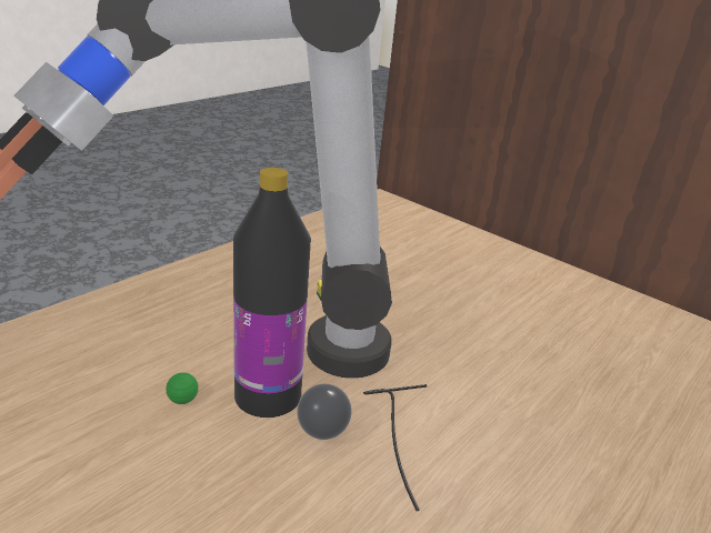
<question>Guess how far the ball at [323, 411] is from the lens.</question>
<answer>70.4 centimeters</answer>
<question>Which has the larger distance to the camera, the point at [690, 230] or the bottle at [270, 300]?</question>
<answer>the point at [690, 230]</answer>
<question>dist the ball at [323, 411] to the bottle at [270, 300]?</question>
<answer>14.5 centimeters</answer>
